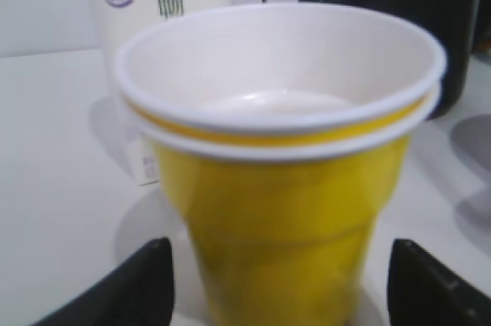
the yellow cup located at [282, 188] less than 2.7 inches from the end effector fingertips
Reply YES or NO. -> YES.
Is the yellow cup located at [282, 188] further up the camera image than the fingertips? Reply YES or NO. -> YES.
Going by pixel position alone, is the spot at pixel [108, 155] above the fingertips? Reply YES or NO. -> YES.
